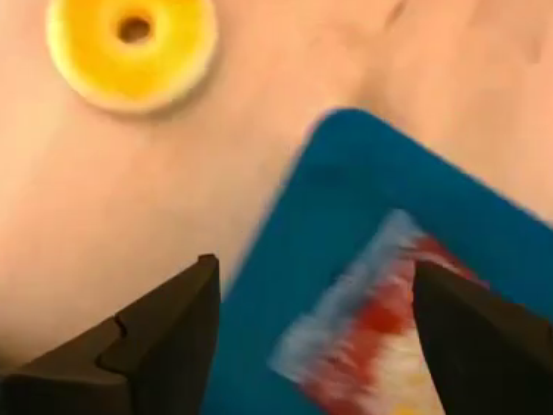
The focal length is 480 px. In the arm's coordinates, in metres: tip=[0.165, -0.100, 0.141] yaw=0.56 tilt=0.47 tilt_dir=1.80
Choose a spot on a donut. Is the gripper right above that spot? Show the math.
Donut: pixel (130, 8)
Spot straight below the gripper: (246, 258)
Offset right in the image ≈ -0.061 m
Offset up in the image ≈ 0.127 m
Image right, in the arm's axes = (cos(yaw), sin(yaw)) = (cos(0.56), sin(0.56)) = (0.847, 0.531)
Image up, in the arm's axes = (-sin(yaw), cos(yaw)) = (-0.531, 0.847)
Move = offset right × image right + offset up × image up = -0.061 × (0.847, 0.531) + 0.127 × (-0.531, 0.847) = (-0.119, 0.075) m
Target = tip + move = (0.165, -0.100) + (-0.119, 0.075) = (0.046, -0.025) m
Distance to move = √((-0.119)² + 0.075²) = 0.141 m
Lined up (within 0.02 m)? 0.141 ≥ 0.02, so no
